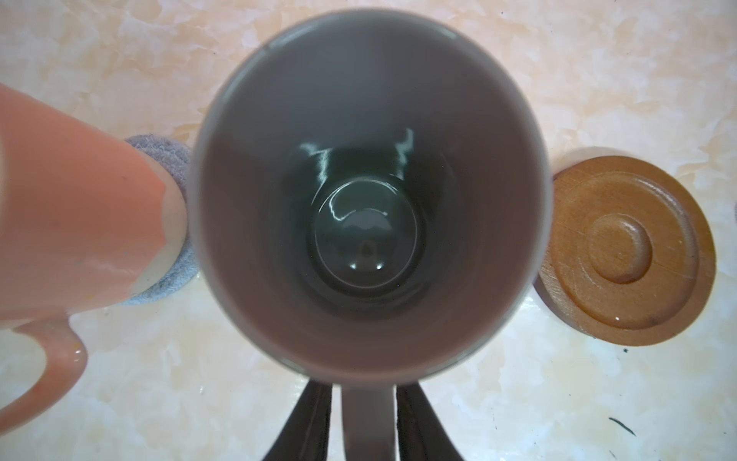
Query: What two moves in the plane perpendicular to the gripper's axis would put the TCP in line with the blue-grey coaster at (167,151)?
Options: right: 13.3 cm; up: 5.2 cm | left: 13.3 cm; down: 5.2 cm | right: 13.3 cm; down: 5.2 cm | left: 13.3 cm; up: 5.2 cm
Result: left: 13.3 cm; up: 5.2 cm
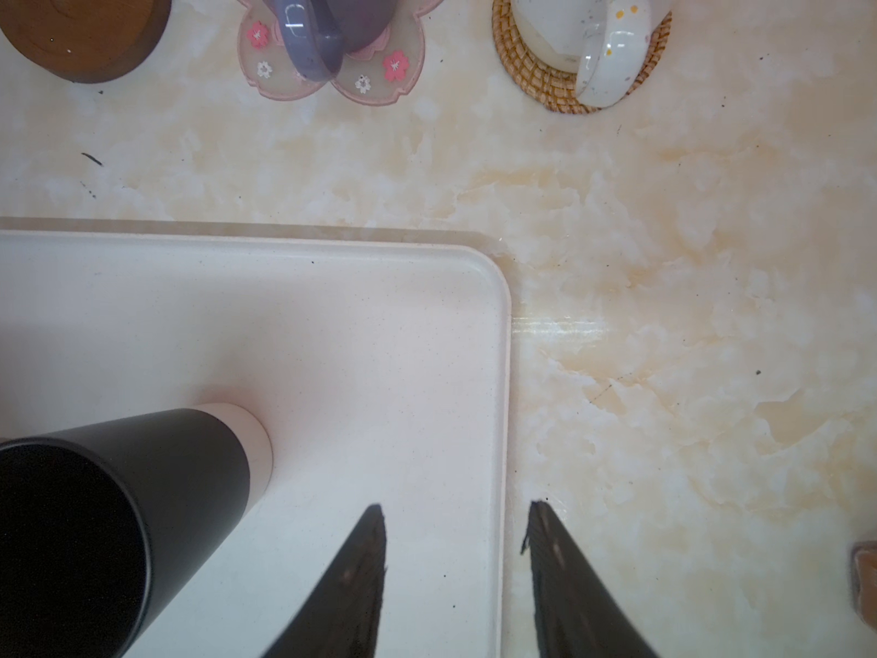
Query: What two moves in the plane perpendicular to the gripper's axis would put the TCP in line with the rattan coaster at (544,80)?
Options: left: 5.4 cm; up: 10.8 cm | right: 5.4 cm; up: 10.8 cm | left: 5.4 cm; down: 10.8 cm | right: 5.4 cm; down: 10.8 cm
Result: right: 5.4 cm; up: 10.8 cm
